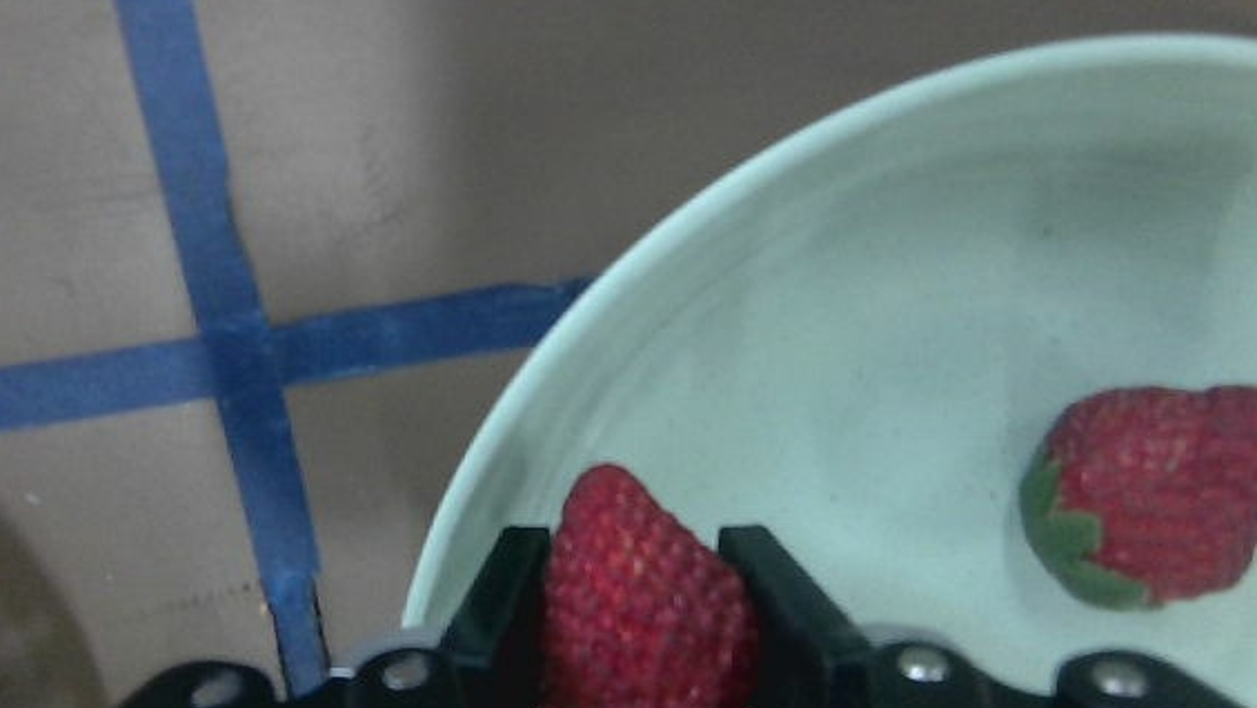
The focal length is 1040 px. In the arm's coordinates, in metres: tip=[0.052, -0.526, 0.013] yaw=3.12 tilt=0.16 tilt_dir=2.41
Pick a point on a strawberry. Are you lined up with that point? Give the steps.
Strawberry: at (650, 620)
Spot straight below the gripper: (638, 578)
Gap right in the image ≈ -0.003 m
Gap up in the image ≈ 0.014 m (as if seen from straight overhead; perspective puts the point's pixel below the landing spot)
Image right, in the arm's axes = (cos(yaw), sin(yaw)) = (cos(3.12), sin(3.12)) = (-1.000, 0.022)
Image up, in the arm's axes = (-sin(yaw), cos(yaw)) = (-0.022, -1.000)
Move = gap right × image right + gap up × image up = -0.003 × (-1.000, 0.022) + 0.014 × (-0.022, -1.000) = (0.003, -0.014) m
Goal = tip + move = (0.052, -0.526) + (0.003, -0.014) = (0.055, -0.540) m
Length of the move = √(0.003² + (-0.014)²) = 0.014 m
Lined up (within 0.02 m)? 0.014 < 0.02, so yes
